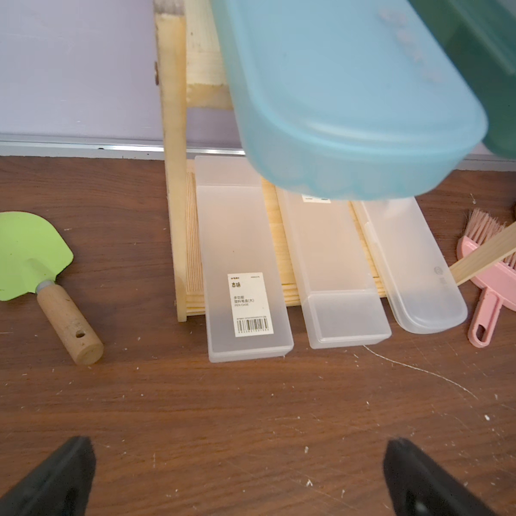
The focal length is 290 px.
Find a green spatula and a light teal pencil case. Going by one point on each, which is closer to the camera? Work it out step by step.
Green spatula: pixel (25, 259), depth ~ 28.1 cm
Light teal pencil case: pixel (342, 98), depth ~ 7.8 cm
Comparison: 7.8 < 28.1
Closer: light teal pencil case
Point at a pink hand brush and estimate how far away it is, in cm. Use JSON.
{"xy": [502, 276], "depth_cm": 37.3}
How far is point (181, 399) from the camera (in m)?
0.255
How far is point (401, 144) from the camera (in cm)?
7.6
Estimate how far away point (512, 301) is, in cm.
36.1
